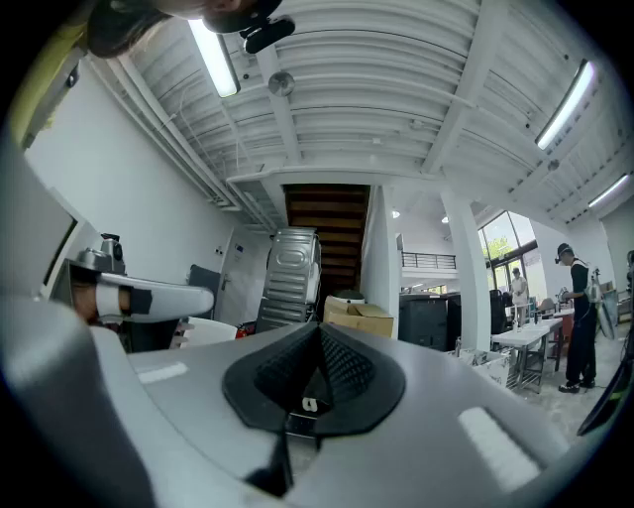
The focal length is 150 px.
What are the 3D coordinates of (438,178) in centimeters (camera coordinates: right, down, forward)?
(151.5, -93.4, 150.7)

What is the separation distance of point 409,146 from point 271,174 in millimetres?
1740

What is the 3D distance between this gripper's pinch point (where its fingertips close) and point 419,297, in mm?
1694

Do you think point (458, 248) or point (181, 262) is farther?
point (181, 262)

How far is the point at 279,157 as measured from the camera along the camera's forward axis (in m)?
1.81

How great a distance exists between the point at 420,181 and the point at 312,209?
5.134 ft

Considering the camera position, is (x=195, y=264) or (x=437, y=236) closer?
(x=195, y=264)

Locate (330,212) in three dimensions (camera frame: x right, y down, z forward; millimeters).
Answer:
(170, -609, 2325)

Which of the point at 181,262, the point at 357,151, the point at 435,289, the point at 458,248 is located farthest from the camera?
the point at 435,289

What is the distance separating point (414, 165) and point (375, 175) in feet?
1.86

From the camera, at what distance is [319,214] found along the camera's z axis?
94.53 inches

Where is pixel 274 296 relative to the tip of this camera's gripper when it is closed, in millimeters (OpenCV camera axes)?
(-459, 414, 1385)

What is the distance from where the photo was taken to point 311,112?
3.915 ft

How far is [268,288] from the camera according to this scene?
152.4 cm

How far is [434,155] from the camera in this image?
1300 millimetres

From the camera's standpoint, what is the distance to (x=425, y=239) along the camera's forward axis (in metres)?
6.44

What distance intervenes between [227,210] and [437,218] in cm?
769.2

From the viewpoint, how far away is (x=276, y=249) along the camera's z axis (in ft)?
5.45

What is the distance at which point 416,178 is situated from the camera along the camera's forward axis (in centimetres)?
154.1

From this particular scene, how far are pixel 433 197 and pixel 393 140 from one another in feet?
15.23

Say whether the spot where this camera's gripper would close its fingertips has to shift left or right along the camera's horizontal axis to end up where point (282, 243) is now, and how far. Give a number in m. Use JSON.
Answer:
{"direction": "left", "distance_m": 0.413}

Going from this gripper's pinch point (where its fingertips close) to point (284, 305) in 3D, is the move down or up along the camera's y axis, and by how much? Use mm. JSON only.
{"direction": "down", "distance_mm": 494}

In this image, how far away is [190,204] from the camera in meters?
1.89

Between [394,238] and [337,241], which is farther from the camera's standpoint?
[337,241]

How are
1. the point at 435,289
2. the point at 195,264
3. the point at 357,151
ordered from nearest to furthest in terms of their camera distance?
the point at 357,151, the point at 195,264, the point at 435,289

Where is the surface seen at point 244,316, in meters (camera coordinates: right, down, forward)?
(-1.878, 1.611, 3.336)

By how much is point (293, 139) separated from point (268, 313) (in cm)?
189.6
